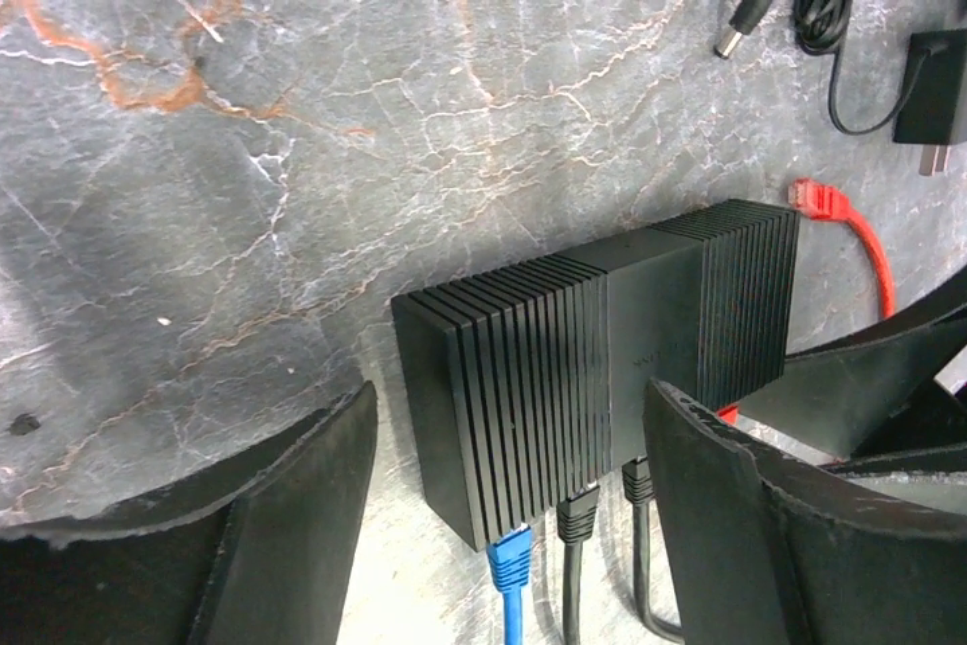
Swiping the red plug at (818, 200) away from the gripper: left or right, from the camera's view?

right

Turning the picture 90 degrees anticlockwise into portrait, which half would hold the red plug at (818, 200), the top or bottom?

top

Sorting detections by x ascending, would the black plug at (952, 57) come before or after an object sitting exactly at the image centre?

after

